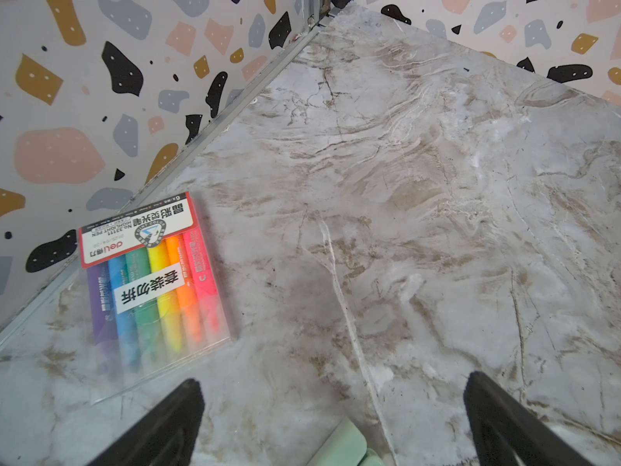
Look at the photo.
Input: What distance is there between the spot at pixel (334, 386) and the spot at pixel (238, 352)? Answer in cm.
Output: They're about 7.8 cm apart.
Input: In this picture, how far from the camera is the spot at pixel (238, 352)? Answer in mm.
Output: Around 205 mm.
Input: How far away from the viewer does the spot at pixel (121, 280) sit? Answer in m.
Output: 0.218 m.
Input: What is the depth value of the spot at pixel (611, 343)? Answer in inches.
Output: I'd say 7.6 in.
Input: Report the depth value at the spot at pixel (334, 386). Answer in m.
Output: Around 0.191 m.
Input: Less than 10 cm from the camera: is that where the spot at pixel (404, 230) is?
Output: no
